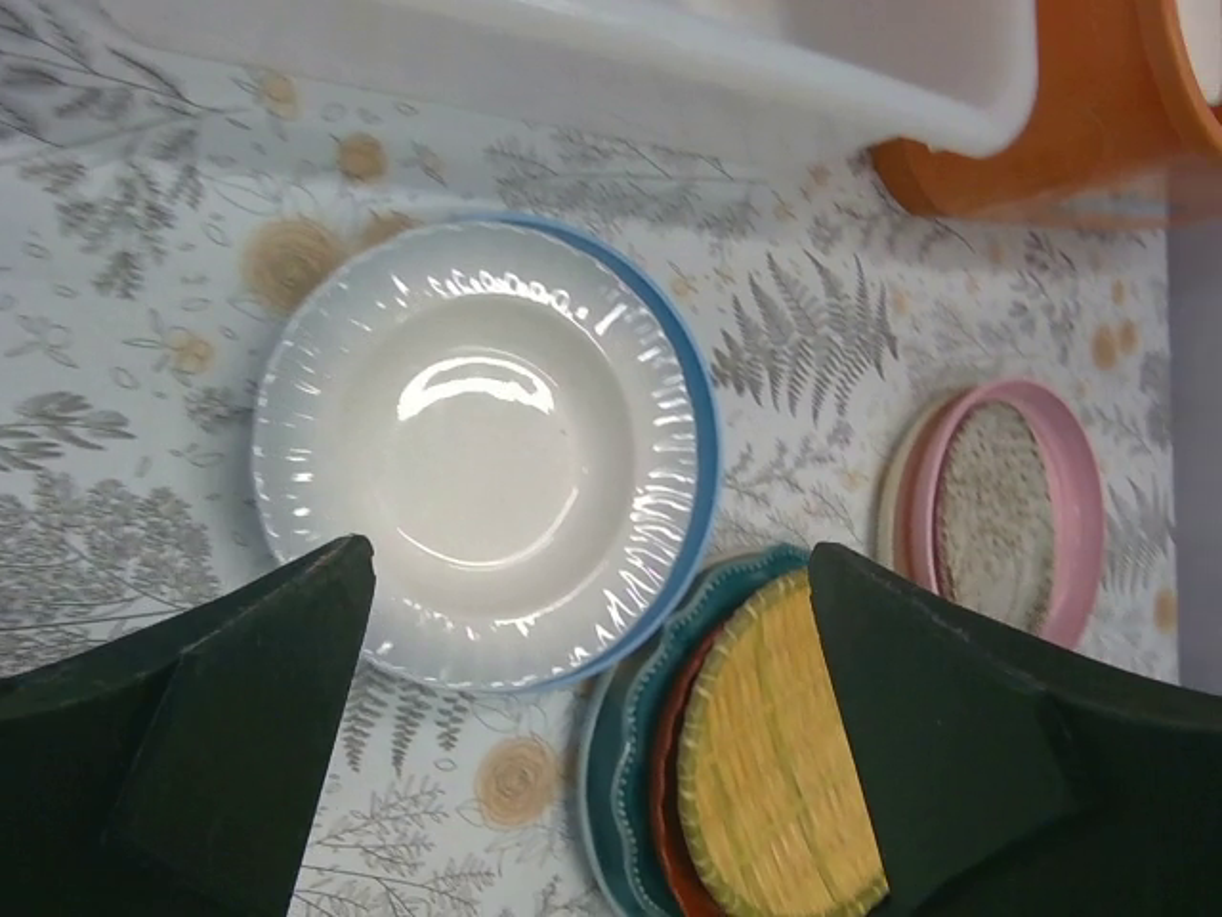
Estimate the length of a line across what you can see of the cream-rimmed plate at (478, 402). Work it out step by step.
Physical span ≈ 19.2 cm
Opposite edges: (329, 279), (644, 614)
Span in the image = sqrt((644 - 329)^2 + (614 - 279)^2) = 460 px
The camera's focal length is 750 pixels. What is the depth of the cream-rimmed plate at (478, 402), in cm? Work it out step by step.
Distance = focal length * physical span / span in the image = 750 * 19.2 / 460 = 31.3 cm
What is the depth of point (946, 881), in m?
0.092
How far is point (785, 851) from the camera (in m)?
0.362
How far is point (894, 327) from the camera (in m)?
0.470
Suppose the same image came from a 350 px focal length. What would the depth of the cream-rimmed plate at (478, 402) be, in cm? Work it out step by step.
Distance = focal length * physical span / span in the image = 350 * 19.2 / 460 = 14.6 cm
